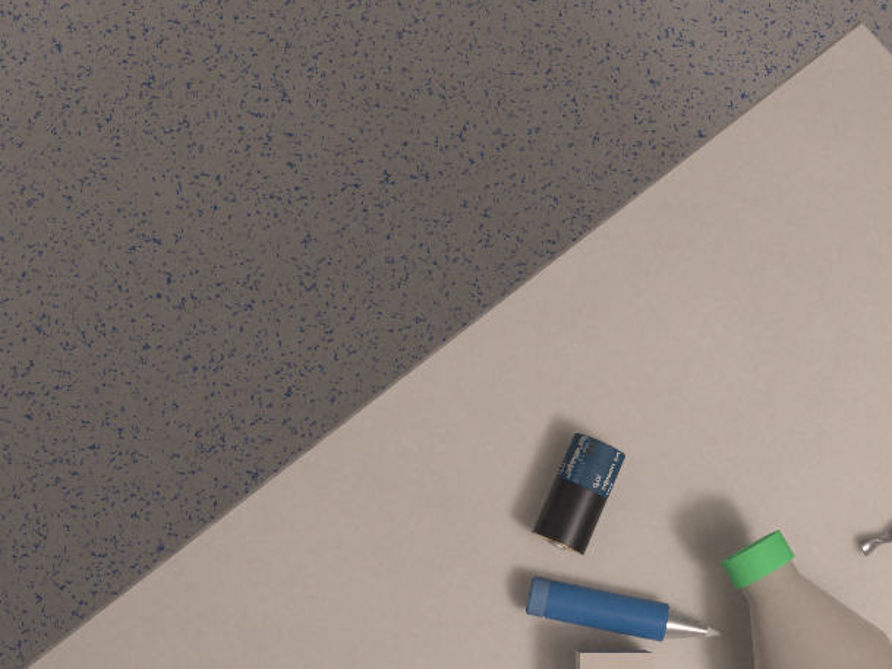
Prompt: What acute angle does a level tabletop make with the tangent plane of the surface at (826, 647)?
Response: 26 deg

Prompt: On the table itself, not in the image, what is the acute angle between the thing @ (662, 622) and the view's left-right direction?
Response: 12 deg

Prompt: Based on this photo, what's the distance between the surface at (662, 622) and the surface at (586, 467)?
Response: 3 inches

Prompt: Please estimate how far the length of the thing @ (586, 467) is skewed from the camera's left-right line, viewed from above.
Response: 65 deg

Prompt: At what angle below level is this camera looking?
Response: 79 deg

